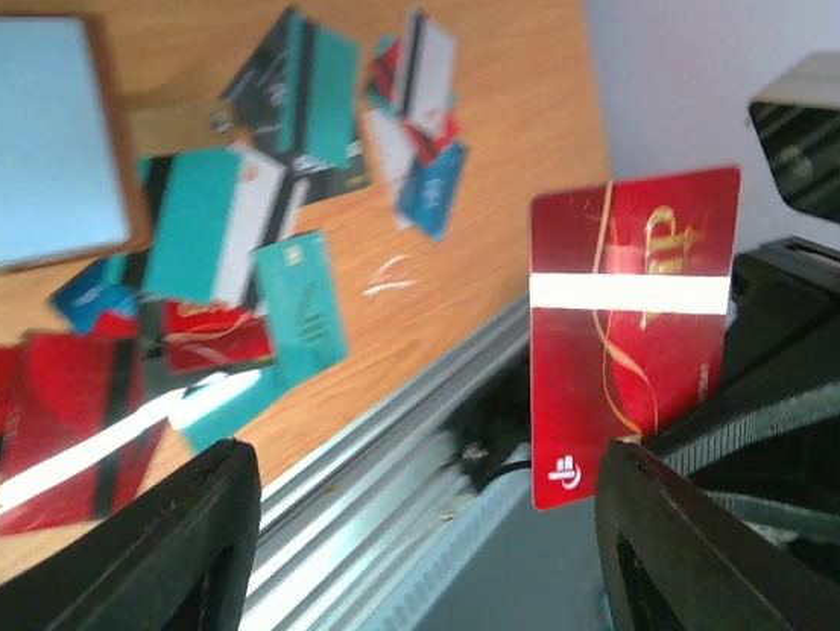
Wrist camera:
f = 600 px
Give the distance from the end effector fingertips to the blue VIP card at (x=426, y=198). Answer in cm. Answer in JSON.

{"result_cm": 35.9}

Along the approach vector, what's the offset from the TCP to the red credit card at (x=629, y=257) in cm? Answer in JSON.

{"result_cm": 5.3}

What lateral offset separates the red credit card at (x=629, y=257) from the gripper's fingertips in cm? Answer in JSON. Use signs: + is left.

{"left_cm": -4.6}

